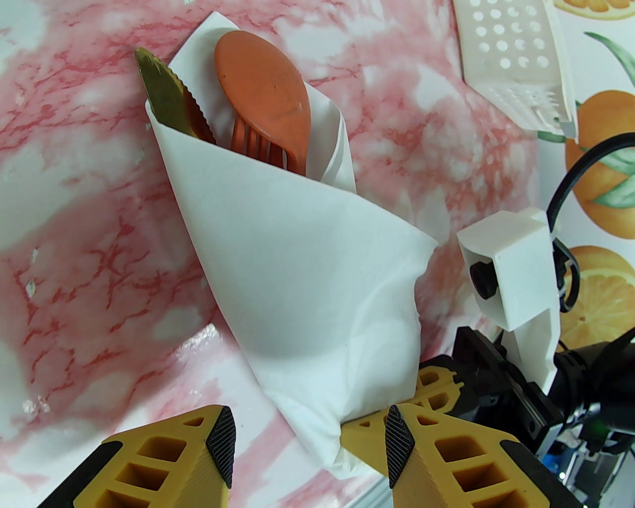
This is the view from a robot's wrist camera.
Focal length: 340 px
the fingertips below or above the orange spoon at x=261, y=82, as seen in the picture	below
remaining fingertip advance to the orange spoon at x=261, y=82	4 cm
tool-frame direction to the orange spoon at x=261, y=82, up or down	up
